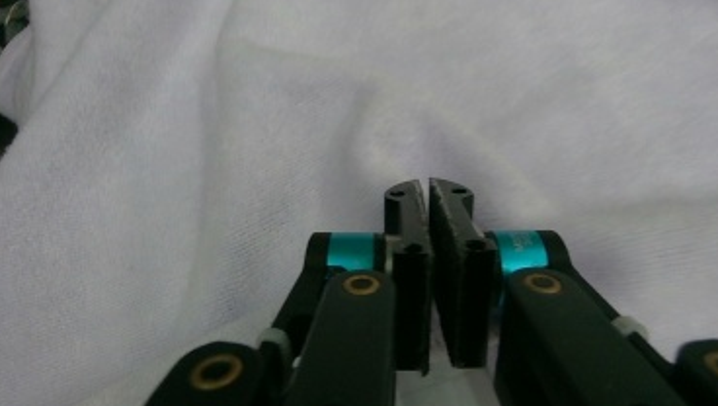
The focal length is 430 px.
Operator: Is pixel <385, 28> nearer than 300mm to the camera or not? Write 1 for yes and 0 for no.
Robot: 1
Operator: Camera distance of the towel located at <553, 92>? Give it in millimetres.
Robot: 147mm
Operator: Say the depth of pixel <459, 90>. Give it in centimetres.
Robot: 16cm
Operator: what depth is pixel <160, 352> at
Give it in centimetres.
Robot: 13cm
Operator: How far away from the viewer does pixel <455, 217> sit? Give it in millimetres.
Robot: 87mm
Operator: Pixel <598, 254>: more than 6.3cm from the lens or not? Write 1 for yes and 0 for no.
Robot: 1
